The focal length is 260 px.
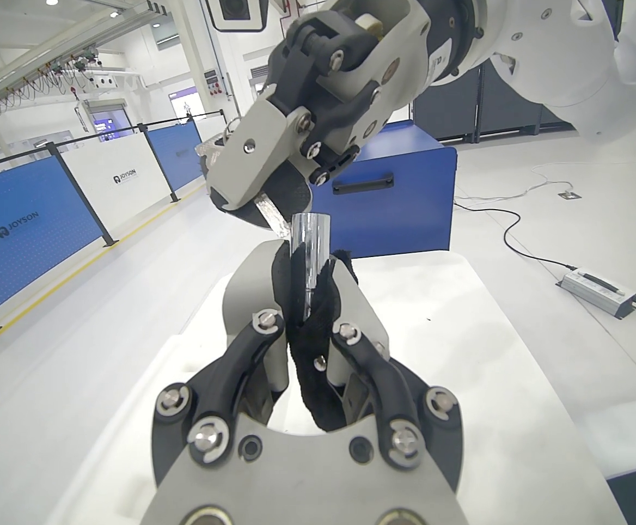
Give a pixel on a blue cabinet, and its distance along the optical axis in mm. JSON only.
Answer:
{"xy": [404, 201], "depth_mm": 623}

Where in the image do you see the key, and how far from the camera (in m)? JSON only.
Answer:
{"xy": [271, 216], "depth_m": 0.133}

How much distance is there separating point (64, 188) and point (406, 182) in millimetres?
3465

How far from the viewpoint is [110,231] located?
3.06 metres

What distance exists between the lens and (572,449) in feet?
0.83

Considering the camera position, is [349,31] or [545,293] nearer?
[349,31]

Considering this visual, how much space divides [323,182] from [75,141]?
13.074 feet

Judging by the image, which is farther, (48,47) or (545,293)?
(48,47)

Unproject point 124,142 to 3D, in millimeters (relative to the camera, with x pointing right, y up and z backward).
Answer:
(-2566, 1602, -3273)

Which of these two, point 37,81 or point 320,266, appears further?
point 37,81

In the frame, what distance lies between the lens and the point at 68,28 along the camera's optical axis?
12.292 feet

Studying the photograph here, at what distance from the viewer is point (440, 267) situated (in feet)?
1.84

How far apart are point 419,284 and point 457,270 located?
8.9 cm

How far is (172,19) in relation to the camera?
454.4cm

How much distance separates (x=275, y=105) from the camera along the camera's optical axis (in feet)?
0.36

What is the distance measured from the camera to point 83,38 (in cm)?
388.1

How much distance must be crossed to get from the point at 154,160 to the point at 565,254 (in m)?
4.74

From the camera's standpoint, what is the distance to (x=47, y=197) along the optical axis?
232.1 centimetres

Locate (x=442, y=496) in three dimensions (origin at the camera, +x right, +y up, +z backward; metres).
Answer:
(0.026, -0.048, -0.051)

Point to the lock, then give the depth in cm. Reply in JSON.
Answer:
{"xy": [312, 239], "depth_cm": 12.3}
